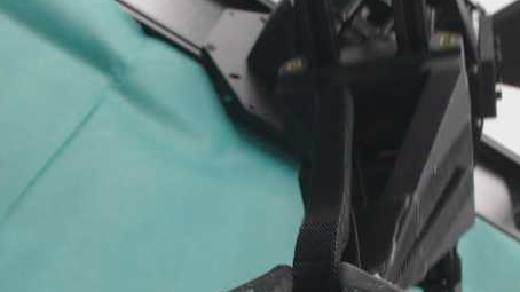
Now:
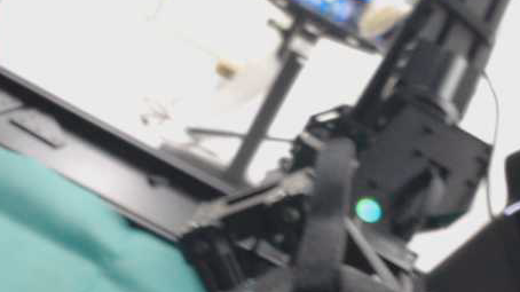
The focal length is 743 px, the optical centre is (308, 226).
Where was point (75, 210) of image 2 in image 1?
[85, 12]
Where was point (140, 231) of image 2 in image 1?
[156, 40]
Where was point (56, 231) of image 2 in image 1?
[64, 36]
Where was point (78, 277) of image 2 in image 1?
[87, 89]
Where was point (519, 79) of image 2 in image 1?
out of view
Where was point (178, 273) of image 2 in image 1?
[194, 88]
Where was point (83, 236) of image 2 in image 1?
[93, 43]
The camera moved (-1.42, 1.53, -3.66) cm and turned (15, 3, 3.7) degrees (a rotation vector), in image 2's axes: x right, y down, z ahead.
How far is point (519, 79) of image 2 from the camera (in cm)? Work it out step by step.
In image 1: out of view, so can't triangulate
Depth ≈ 300.3 cm
